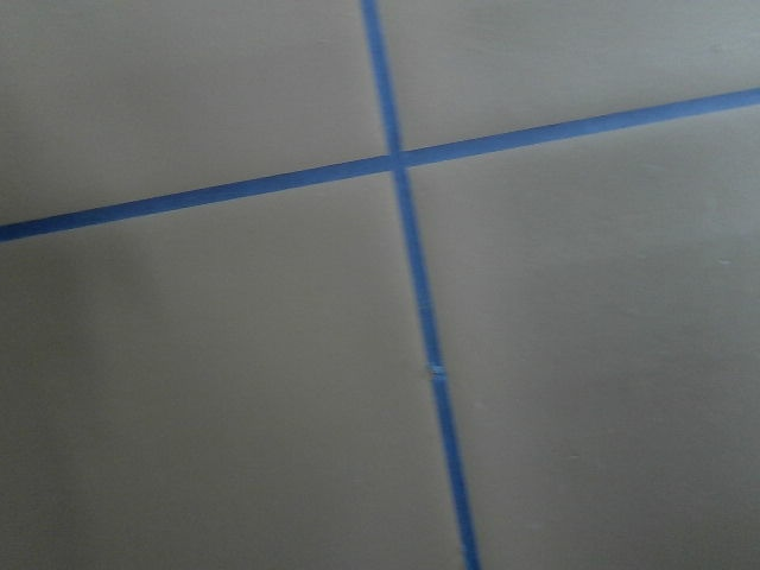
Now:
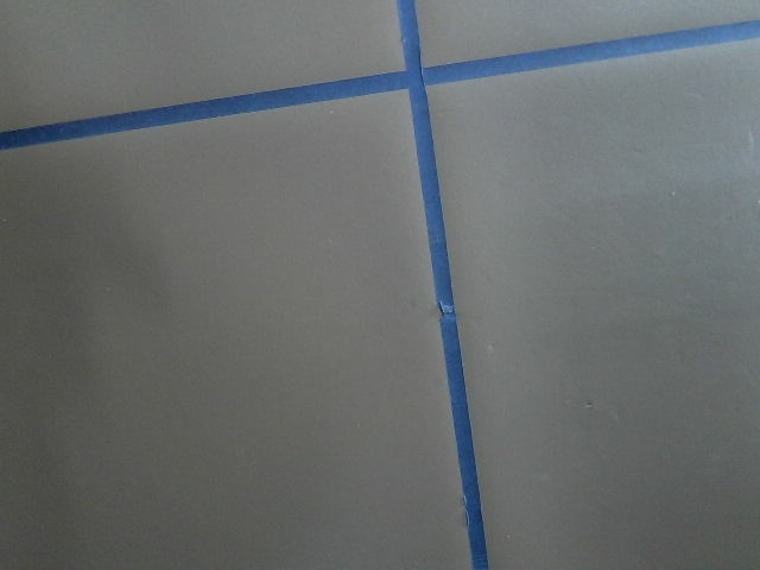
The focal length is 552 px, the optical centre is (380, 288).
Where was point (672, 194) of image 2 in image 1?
[640, 256]
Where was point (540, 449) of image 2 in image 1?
[530, 501]
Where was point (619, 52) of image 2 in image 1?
[582, 131]
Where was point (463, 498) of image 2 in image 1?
[459, 550]
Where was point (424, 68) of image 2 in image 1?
[404, 152]
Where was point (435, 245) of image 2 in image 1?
[421, 311]
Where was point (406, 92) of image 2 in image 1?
[389, 173]
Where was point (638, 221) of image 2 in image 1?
[609, 283]
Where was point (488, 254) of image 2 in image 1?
[471, 318]
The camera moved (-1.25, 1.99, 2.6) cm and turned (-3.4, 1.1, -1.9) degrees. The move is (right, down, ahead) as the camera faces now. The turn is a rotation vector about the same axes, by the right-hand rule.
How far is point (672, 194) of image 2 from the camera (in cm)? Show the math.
Match in image 1: (640, 256)
Lens distortion: small
Corrected for the turn = (640, 256) rotated by (3.4, -1.1, 1.9) degrees = (630, 232)
Disparity in x = 630 − 672 = -42 px
Pixels from centre = 630 − 380 = 250 px
Depth = (focal length × move right − pixels from centre × move ahead) / disparity = (552 × (-1.25) − 250 × 2.6) / (-42) = (-690 − 650) / (-42) = -1340 / (-42) = 31.9 cm
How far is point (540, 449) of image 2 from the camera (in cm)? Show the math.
Match in image 1: (530, 501)
Lens distortion: small
Corrected for the turn = (530, 501) rotated by (3.4, -1.1, 1.9) degrees = (509, 468)
Disparity in x = 509 − 540 = -31 px
Pixels from centre = 509 − 380 = 129 px
Depth = (focal length × move right − pixels from centre × move ahead) / disparity = (552 × (-1.25) − 129 × 2.6) / (-31) = (-690 − 335.4) / (-31) = -1025.4 / (-31) = 33.1 cm
